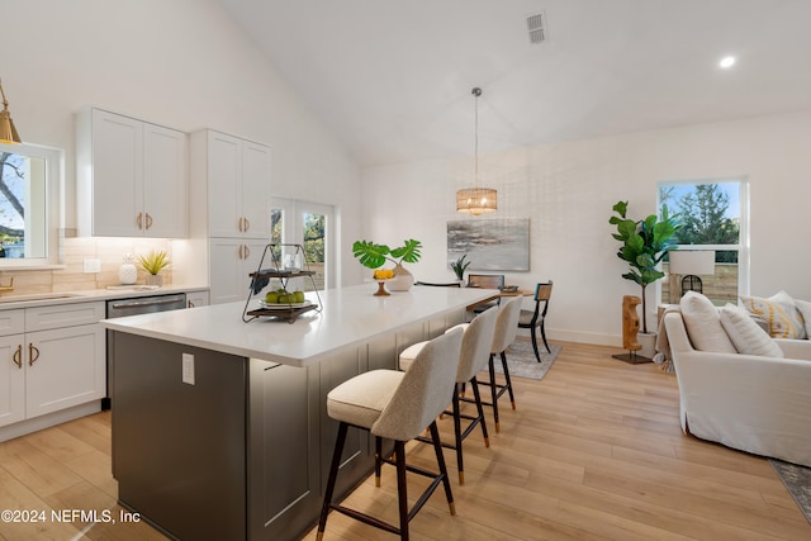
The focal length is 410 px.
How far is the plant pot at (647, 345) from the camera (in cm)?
462.5
